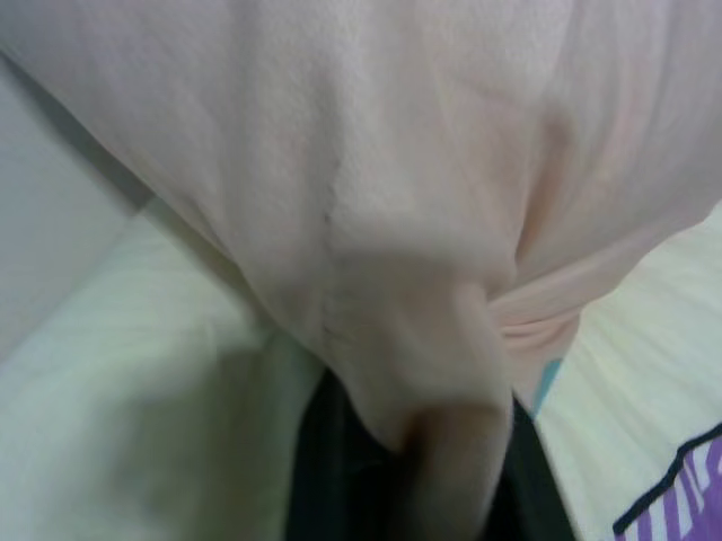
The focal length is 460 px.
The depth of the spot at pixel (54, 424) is four inches.
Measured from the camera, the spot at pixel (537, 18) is three inches away.
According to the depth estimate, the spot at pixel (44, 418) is four inches from the camera.
